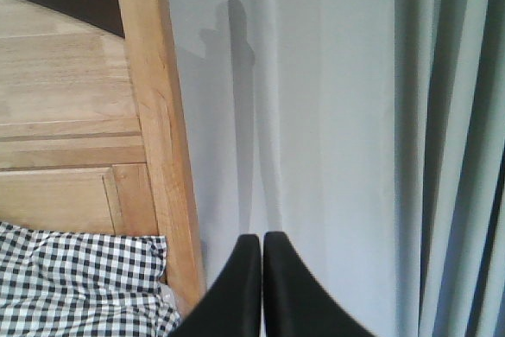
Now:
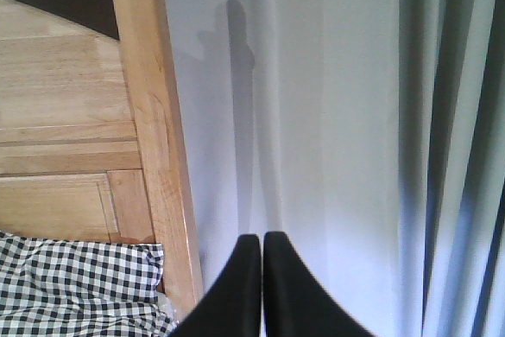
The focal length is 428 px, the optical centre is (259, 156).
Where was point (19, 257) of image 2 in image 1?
[26, 248]
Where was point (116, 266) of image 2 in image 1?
[120, 257]
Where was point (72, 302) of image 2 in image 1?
[78, 292]
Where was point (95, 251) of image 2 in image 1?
[100, 242]
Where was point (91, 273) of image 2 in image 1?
[97, 264]
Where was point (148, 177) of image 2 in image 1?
[152, 171]
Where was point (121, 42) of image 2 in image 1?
[126, 40]
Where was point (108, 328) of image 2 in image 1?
[113, 317]
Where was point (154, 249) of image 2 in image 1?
[158, 241]
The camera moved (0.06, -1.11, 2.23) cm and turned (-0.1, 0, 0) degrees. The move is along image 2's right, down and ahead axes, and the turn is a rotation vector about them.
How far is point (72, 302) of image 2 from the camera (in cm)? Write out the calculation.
Same point in image 1: (78, 292)
Lens distortion: small
Corrected for the turn = (78, 292) rotated by (0.1, 0, 0) degrees = (78, 291)
Parallax in y = 291 − 302 = -11 px
Pixels from centre = 291 − 156 = 135 px
Depth = (focal length × move down − pixels from centre × move ahead) ÷ parallax = (428 × (-1.11) − 135 × 2.23) ÷ (-11) = (-475.08 − 301.05) ÷ (-11) = -776.13 ÷ (-11) = 70.6 cm
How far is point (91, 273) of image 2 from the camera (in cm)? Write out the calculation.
Same point in image 1: (97, 264)
Lens distortion: small
Corrected for the turn = (97, 264) rotated by (0.1, 0, 0) degrees = (97, 263)
Parallax in y = 263 − 273 = -10 px
Pixels from centre = 263 − 156 = 107 px
Depth = (focal length × move down − pixels from centre × move ahead) ÷ parallax = (428 × (-1.11) − 107 × 2.23) ÷ (-10) = (-475.08 − 238.61) ÷ (-10) = -713.69 ÷ (-10) = 71.4 cm
